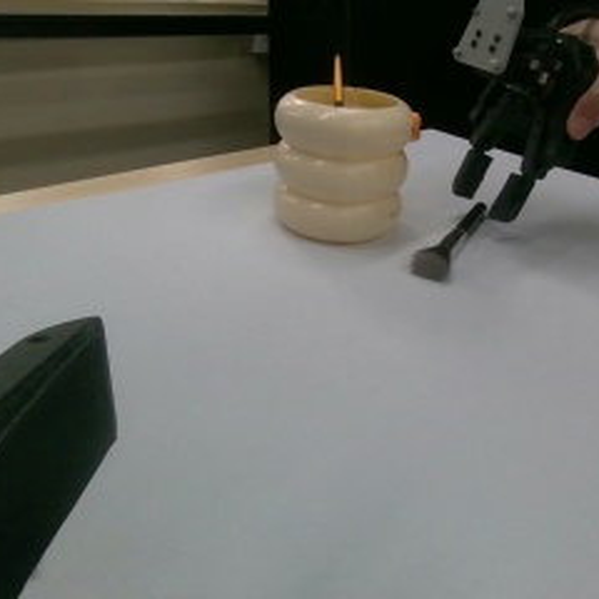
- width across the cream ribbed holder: 3.7 in
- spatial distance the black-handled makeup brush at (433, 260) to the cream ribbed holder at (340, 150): 3.8 in
